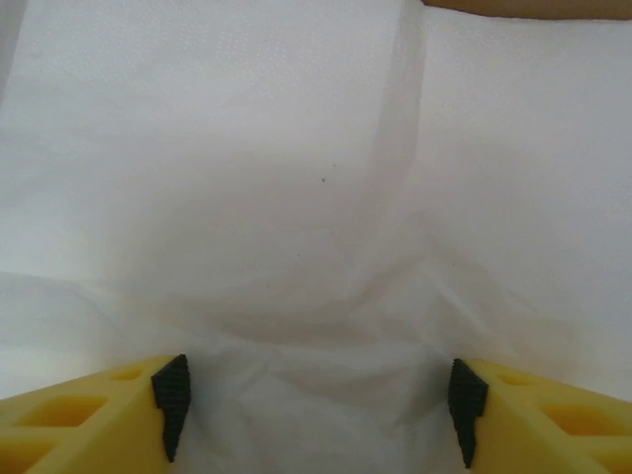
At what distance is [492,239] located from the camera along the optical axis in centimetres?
9.3

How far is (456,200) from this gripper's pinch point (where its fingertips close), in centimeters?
5.5

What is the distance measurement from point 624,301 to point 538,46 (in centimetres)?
7.2

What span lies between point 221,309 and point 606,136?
0.356 feet

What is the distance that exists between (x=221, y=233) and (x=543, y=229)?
7.9cm

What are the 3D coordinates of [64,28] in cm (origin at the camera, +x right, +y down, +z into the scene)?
(-6.8, -5.7, 10.4)

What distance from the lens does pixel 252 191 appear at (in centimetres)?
9.6

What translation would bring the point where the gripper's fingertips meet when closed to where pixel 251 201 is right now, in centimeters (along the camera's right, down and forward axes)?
(-1.7, -4.2, 0.1)

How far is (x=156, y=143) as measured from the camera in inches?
3.89

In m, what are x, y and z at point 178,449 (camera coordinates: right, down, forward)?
(-0.031, 0.048, 0.087)

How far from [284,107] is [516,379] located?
0.082m

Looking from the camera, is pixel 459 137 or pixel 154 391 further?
pixel 459 137

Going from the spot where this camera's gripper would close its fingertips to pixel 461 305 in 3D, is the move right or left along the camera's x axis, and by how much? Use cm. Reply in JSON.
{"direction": "right", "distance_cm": 3.3}

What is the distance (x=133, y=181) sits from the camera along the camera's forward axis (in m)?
0.097

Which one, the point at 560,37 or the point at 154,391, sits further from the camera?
the point at 560,37

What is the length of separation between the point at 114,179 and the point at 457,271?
87 millimetres

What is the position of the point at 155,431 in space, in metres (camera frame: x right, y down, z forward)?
(-0.032, 0.039, 0.078)

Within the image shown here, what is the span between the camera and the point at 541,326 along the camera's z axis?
0.290ft

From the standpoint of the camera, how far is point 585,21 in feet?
0.362

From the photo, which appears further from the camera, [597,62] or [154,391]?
[597,62]

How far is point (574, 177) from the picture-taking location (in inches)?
3.92

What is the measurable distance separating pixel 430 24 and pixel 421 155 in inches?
1.63

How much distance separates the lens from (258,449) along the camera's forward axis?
83 millimetres

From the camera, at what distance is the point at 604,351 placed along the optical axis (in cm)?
8.8
